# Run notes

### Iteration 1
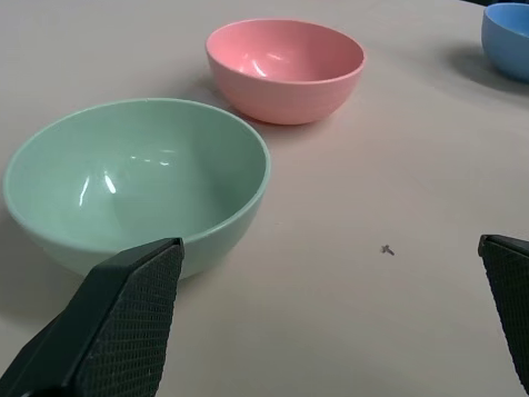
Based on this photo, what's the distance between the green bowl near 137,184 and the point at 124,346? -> 0.217 m
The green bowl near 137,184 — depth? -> 0.276 m

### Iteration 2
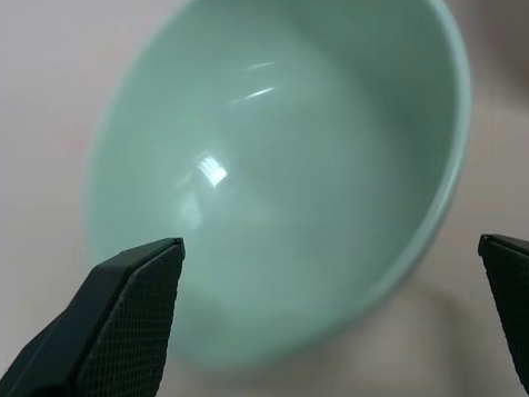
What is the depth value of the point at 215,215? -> 0.173 m
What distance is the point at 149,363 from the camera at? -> 0.079 m
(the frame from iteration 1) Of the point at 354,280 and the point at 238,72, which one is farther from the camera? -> The point at 238,72
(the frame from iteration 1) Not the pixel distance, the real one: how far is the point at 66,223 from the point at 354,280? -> 0.157 m
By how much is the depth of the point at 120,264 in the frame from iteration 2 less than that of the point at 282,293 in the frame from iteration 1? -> 0.150 m
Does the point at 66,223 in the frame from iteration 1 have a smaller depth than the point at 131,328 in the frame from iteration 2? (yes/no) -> No
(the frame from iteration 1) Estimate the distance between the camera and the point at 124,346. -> 0.069 m
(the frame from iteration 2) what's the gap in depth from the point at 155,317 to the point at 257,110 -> 0.093 m
